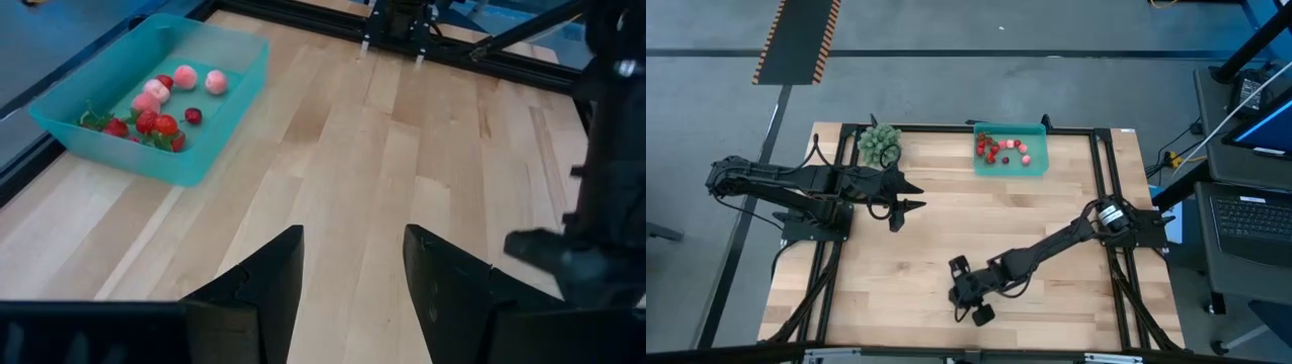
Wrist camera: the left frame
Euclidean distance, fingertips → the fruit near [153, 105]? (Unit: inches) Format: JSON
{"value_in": 16.7}
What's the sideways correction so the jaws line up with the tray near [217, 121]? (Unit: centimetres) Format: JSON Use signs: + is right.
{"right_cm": -13.9}
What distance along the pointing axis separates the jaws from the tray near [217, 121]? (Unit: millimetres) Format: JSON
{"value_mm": 292}
